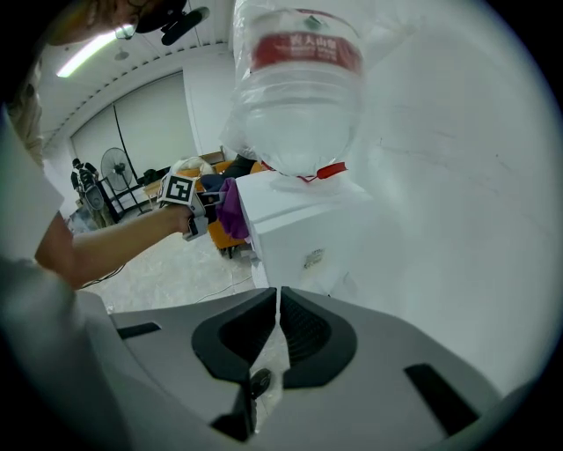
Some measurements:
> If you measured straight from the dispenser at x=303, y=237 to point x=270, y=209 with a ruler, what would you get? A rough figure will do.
approx 8 centimeters
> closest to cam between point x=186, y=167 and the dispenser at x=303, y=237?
The dispenser at x=303, y=237 is the nearer one.
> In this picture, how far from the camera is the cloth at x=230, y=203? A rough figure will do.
I'd estimate 36 centimeters.
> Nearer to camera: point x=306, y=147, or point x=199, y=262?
That's point x=306, y=147.
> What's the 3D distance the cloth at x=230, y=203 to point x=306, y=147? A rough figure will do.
About 26 centimeters.
